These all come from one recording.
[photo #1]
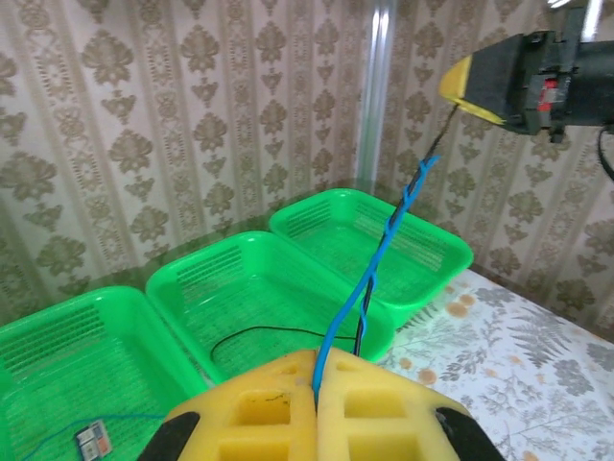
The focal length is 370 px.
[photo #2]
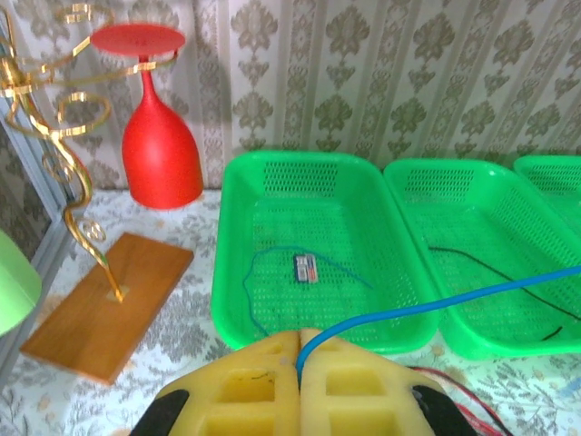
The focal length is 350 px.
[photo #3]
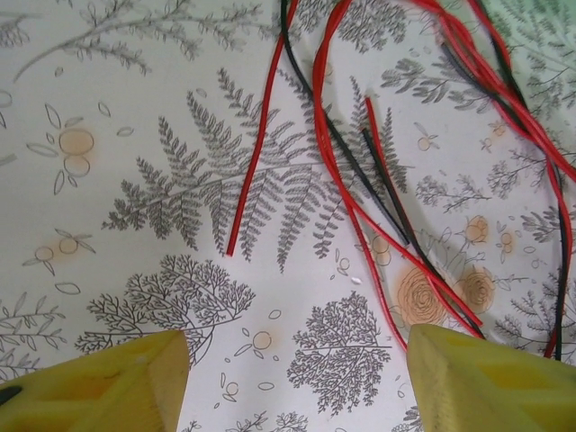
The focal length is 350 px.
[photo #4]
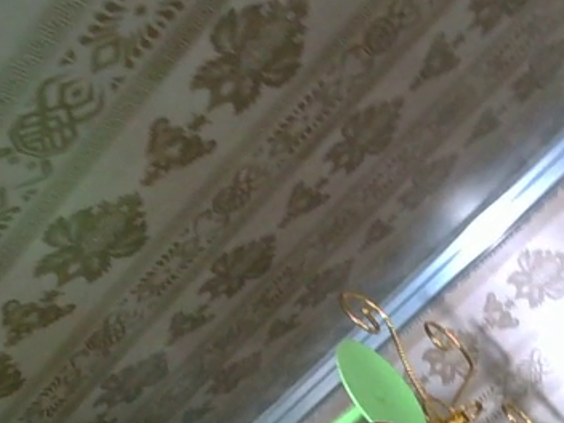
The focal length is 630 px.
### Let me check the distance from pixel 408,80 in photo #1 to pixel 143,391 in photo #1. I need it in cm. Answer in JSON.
{"estimate_cm": 79.4}

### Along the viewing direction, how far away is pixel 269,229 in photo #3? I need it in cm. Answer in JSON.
{"estimate_cm": 17.3}

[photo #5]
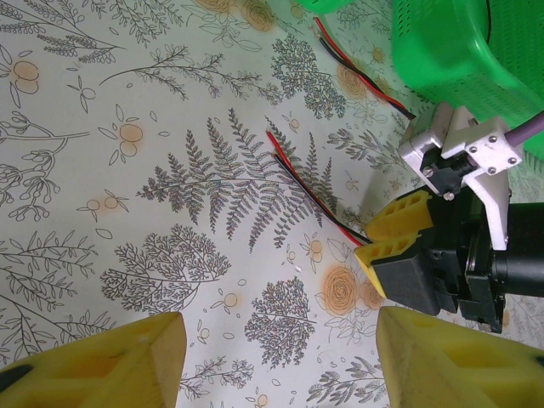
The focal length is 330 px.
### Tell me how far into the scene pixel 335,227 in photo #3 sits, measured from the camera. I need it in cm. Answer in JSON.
{"estimate_cm": 18.6}

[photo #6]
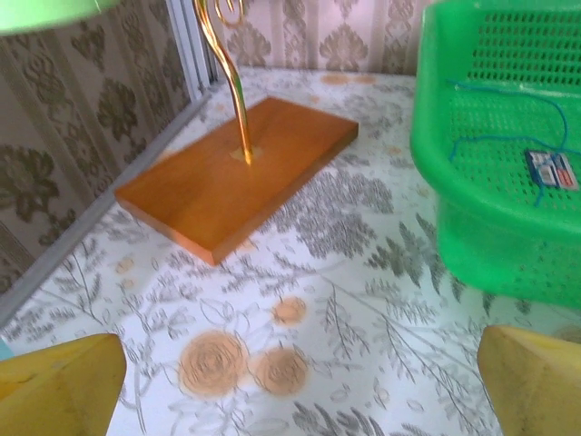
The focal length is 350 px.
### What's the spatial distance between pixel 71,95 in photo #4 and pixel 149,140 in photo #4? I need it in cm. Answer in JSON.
{"estimate_cm": 5.3}

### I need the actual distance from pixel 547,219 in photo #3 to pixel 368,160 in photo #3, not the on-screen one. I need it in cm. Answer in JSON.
{"estimate_cm": 14.8}

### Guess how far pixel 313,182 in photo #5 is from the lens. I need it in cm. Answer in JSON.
{"estimate_cm": 26.9}

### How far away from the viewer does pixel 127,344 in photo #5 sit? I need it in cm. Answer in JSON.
{"estimate_cm": 7.3}

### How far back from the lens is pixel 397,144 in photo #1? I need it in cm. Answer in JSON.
{"estimate_cm": 91.6}

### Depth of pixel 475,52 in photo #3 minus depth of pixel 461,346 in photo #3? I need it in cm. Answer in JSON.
{"estimate_cm": 14.3}

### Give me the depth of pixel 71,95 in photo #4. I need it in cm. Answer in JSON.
{"estimate_cm": 27.5}

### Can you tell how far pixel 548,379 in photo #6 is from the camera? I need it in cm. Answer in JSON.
{"estimate_cm": 6.9}

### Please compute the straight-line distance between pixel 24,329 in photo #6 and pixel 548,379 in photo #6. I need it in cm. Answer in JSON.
{"estimate_cm": 27.7}

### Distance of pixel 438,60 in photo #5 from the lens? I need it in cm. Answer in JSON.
{"estimate_cm": 29.7}

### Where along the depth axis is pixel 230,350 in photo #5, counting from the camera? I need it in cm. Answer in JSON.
{"estimate_cm": 21.3}

